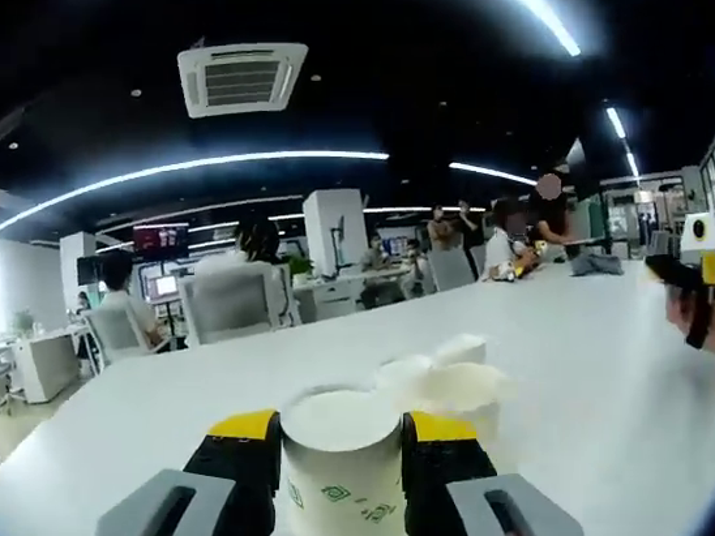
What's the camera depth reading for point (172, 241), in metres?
2.26 meters
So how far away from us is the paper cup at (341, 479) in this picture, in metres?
0.08 meters
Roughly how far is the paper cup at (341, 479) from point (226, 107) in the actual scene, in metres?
2.71 meters
